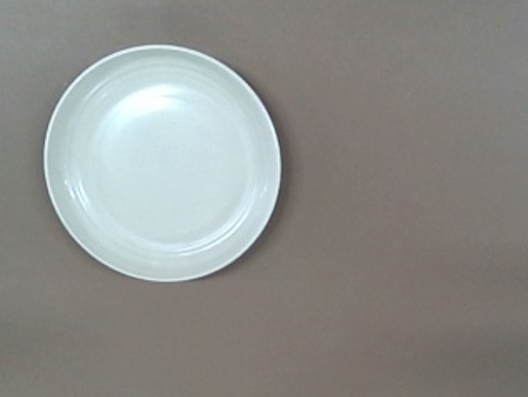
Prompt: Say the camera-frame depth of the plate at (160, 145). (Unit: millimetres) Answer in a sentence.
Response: Looking through the camera, the plate at (160, 145) is about 558 millimetres away.

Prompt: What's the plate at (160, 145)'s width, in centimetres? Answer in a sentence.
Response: The plate at (160, 145) measures 19.9 centimetres across.

